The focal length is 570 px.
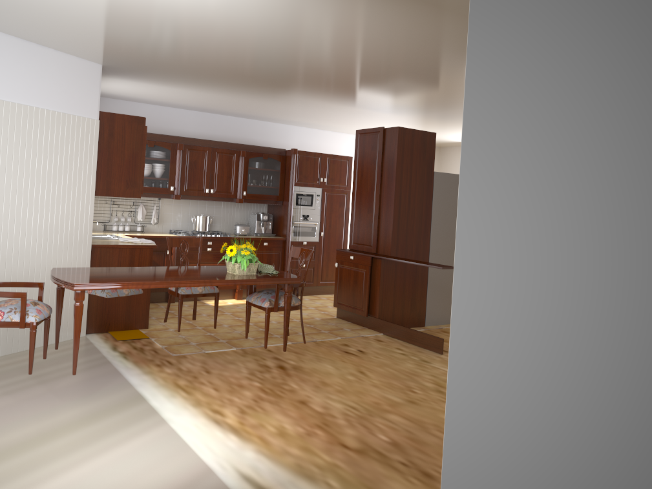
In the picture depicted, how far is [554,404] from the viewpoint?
1.85 meters

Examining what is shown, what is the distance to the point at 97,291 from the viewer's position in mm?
4422

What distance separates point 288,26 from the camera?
3.60 m

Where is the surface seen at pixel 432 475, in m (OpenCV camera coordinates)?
(0.53, 1.15, 2.96)

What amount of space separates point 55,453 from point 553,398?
2401mm

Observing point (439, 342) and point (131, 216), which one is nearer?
point (439, 342)

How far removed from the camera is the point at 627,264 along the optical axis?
6.68 feet

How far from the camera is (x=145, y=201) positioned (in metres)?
7.28

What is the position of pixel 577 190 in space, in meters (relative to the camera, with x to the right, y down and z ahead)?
(0.81, -0.18, 1.83)

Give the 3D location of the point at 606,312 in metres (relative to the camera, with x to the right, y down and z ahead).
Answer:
(0.96, 0.23, 1.98)

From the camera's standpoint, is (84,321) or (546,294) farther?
(84,321)

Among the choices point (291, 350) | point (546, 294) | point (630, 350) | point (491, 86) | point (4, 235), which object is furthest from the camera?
point (291, 350)

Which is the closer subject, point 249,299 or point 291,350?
point 249,299

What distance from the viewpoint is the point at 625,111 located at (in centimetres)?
196

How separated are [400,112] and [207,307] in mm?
3251

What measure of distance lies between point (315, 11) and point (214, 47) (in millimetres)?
1238

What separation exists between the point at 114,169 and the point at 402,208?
9.69 feet

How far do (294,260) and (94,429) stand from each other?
15.9 feet

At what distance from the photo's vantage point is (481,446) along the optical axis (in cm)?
166

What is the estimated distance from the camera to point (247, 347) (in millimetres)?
5148

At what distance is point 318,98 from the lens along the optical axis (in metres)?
6.06

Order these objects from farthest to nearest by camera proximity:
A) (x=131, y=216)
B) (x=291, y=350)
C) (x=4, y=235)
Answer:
(x=131, y=216), (x=291, y=350), (x=4, y=235)

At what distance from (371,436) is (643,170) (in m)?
2.11
